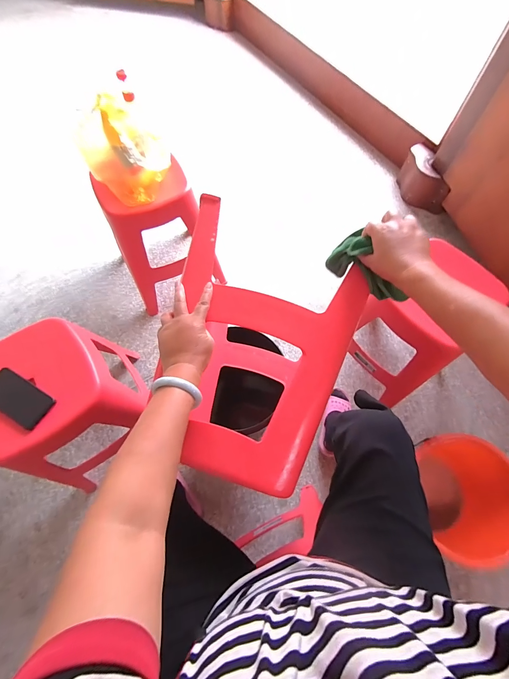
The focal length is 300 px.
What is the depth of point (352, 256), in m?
0.501
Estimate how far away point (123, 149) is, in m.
0.747
